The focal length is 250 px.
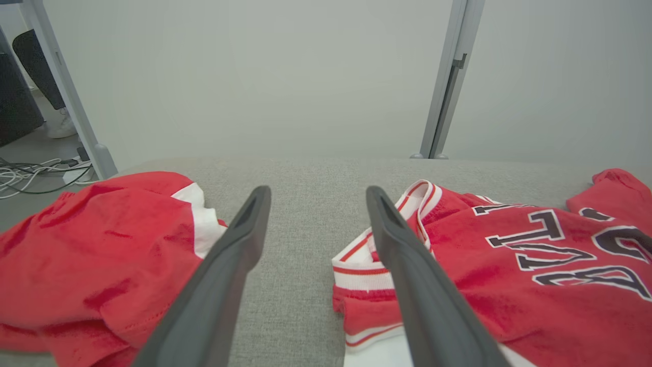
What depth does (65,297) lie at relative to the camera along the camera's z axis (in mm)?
142

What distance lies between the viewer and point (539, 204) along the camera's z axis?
0.29 meters

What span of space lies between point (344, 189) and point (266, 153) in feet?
1.54

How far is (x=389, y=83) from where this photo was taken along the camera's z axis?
619 millimetres

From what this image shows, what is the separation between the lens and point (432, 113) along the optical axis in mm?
656

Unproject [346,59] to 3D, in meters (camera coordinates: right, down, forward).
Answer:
(0.053, -0.281, 0.596)

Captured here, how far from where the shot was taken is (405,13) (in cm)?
54.1

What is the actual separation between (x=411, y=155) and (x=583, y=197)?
1.509 feet

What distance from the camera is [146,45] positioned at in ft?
1.97

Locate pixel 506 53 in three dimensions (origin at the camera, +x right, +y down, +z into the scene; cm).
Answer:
(42.6, -29.0, 56.8)

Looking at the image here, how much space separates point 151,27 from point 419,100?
2.230ft

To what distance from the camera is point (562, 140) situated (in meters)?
0.67

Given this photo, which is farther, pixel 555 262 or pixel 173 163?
pixel 173 163

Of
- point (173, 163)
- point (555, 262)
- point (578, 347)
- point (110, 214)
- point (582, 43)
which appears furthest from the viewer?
point (582, 43)

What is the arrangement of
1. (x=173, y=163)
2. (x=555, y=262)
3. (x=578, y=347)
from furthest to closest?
(x=173, y=163) → (x=555, y=262) → (x=578, y=347)

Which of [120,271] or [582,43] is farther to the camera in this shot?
[582,43]

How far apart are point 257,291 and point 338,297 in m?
0.07

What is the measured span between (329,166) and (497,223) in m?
0.23

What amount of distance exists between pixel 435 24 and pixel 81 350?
722 millimetres

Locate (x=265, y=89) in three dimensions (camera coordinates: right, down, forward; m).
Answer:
(-0.152, -0.225, 0.644)

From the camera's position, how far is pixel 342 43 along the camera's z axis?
0.58 metres

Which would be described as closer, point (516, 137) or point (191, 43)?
point (191, 43)

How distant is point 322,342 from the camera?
0.540 ft
